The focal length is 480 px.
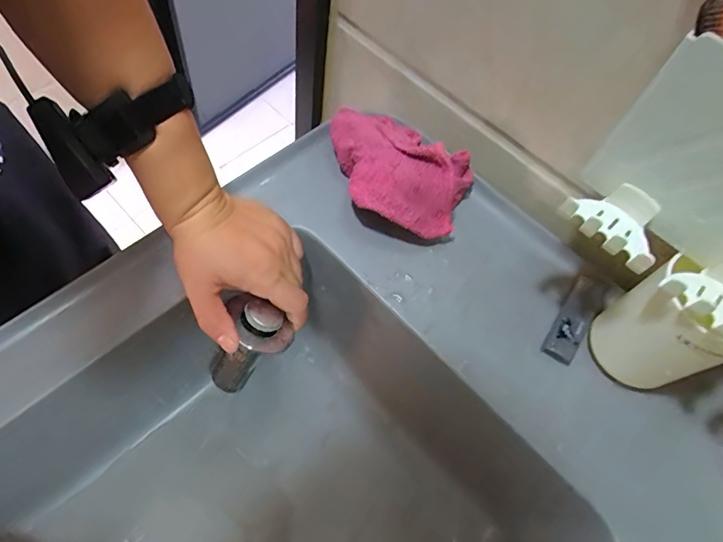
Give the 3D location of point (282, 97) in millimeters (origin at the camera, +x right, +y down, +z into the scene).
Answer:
(-261, -568, 1543)

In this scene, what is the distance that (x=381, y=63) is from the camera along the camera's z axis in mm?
480

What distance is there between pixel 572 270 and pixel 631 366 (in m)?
0.092

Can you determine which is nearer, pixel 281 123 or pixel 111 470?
pixel 111 470

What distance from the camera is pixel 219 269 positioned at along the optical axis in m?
0.338

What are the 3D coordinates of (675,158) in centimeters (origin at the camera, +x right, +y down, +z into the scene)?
(17.1, -6.2, 27.8)

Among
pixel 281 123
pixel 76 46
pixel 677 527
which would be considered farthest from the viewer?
pixel 281 123

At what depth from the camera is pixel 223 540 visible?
16.24 inches

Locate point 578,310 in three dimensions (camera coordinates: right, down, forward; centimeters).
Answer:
(16.5, 3.0, 38.1)

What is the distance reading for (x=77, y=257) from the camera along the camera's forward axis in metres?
0.500

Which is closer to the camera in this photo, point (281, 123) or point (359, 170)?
point (359, 170)

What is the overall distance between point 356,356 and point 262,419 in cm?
10.9

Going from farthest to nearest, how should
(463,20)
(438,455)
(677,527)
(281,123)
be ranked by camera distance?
(281,123) → (438,455) → (463,20) → (677,527)

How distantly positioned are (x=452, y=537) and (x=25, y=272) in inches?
17.89

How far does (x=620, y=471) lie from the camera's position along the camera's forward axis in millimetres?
337

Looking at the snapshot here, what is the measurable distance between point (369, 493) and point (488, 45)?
1.271ft

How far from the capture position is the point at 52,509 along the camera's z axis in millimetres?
378

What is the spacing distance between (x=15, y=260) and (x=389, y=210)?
1.135ft

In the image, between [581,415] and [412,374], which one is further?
[412,374]

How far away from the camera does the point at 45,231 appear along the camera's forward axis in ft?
1.488

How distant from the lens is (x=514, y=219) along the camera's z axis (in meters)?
0.423

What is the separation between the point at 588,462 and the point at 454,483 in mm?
129

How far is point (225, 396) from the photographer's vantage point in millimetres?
456
